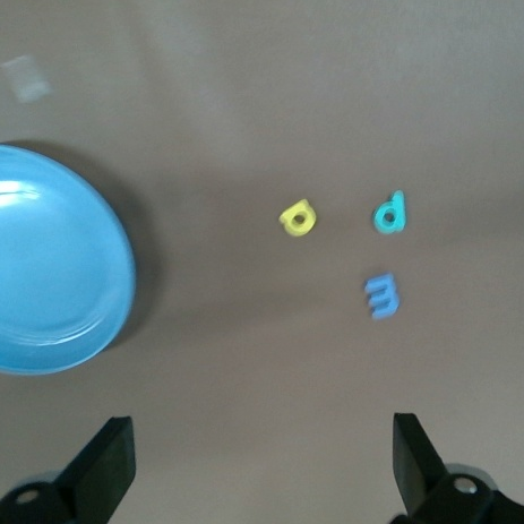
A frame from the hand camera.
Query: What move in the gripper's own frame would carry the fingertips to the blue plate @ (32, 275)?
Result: left: 8.5 in, up: 1.1 in, forward: 8.5 in
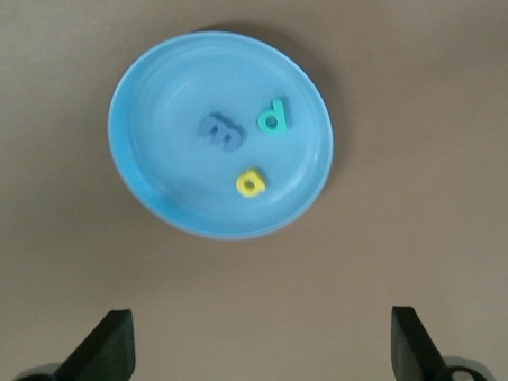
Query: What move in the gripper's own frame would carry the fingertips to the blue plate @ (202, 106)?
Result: left: 2.8 in, up: 3.2 in, forward: 9.2 in
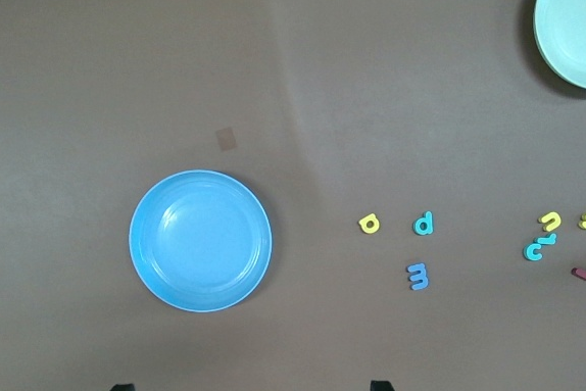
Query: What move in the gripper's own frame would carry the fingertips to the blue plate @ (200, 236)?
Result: left: 4.1 in, up: 1.3 in, forward: 15.9 in
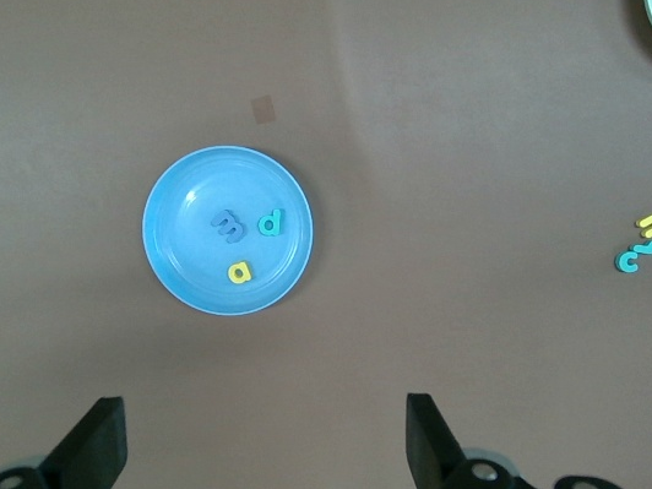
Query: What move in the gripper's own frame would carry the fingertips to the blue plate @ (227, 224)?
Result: left: 2.9 in, up: 1.0 in, forward: 16.0 in
